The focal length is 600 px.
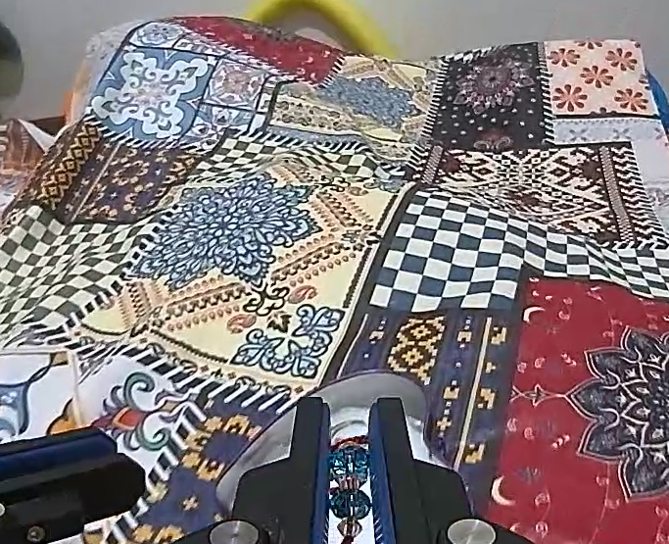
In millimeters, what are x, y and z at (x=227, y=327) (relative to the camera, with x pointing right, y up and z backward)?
(-63, -33, -353)

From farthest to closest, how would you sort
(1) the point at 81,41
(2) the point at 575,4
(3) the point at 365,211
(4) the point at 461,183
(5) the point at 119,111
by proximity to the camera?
(1) the point at 81,41 > (2) the point at 575,4 > (5) the point at 119,111 > (4) the point at 461,183 > (3) the point at 365,211

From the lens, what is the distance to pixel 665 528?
0.663 ft

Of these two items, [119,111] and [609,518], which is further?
[119,111]

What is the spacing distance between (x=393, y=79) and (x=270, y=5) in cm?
75.0

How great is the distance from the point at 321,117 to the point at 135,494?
527 millimetres

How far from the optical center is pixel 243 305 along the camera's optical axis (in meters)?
0.365

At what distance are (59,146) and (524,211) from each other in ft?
1.762

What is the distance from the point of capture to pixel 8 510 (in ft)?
0.413

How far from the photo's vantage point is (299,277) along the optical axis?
375 mm

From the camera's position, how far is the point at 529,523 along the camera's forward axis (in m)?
0.221

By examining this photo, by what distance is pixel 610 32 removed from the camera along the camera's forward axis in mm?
1278

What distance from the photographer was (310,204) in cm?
42.6

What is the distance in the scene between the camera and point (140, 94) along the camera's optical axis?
660mm

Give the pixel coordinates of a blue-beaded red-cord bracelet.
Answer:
(348,476)

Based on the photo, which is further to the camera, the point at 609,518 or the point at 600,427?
the point at 600,427

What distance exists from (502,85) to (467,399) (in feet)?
1.713

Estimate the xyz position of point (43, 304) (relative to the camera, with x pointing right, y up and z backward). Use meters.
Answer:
(-0.196, -0.022, -0.375)
